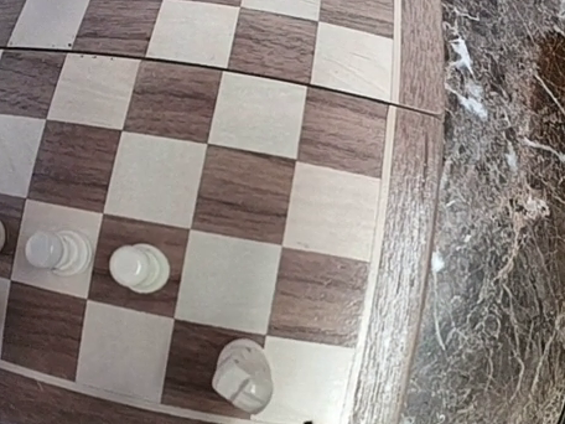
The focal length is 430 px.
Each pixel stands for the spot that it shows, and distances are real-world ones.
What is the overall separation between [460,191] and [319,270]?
82mm

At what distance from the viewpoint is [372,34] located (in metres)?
0.156

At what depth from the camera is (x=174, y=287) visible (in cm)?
13.4

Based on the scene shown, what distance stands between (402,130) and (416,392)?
4.20 inches

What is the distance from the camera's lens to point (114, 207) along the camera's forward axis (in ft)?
0.443

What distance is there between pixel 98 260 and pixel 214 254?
1.55 inches

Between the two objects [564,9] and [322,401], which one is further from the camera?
[564,9]

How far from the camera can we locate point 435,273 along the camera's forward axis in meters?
0.172

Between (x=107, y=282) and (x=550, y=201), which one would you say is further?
(x=550, y=201)

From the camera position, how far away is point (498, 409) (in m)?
0.167

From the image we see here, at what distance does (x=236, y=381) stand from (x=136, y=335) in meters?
0.048

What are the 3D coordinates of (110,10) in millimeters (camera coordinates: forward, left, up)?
(145, 66, 80)

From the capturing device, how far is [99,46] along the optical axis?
142mm

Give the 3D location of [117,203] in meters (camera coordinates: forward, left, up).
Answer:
(0.135, 0.055, 0.003)

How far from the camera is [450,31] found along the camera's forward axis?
0.629 feet

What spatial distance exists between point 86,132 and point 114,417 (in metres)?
0.100

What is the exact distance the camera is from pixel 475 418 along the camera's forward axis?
0.165 meters

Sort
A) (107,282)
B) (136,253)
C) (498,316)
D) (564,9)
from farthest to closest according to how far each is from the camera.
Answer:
(564,9) → (498,316) → (107,282) → (136,253)

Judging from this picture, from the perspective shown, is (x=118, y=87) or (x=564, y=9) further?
(x=564, y=9)

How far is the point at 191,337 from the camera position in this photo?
0.434ft

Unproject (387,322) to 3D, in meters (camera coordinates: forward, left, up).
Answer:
(0.141, -0.036, -0.038)

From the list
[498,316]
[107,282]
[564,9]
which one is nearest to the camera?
[107,282]

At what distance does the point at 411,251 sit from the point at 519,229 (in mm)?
76
